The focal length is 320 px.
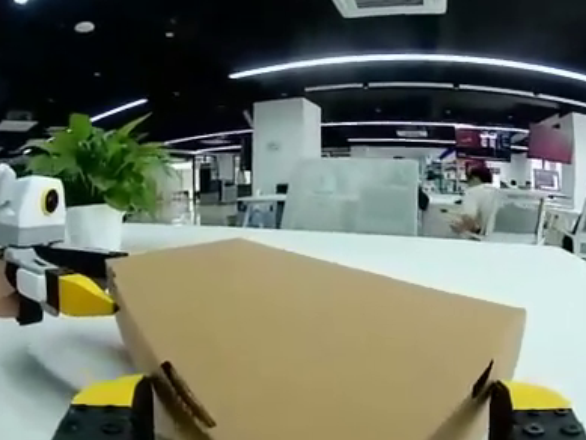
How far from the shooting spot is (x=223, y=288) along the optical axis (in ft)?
0.602

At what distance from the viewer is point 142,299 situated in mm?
168

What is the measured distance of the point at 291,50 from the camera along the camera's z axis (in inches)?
135.20

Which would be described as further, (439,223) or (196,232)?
(439,223)

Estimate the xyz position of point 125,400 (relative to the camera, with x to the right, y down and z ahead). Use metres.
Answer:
(-0.055, 0.057, 0.079)

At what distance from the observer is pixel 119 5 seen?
2092 millimetres

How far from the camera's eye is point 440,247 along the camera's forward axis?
0.744 metres

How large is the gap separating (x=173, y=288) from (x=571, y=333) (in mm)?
410

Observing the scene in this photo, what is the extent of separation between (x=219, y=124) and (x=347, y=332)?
553.6 centimetres

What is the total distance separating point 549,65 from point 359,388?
180.95 inches

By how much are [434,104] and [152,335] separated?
6164 mm

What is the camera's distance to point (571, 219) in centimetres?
246.5

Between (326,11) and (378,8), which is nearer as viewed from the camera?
(378,8)

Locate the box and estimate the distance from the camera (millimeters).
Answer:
(315, 356), 107 millimeters

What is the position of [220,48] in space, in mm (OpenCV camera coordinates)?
(-872, -2035, 3307)

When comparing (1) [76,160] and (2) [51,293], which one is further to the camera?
(1) [76,160]

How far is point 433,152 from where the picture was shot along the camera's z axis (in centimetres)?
537.1

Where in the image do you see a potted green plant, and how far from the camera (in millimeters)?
(104, 174), 580 millimeters

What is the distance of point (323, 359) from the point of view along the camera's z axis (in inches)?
4.09
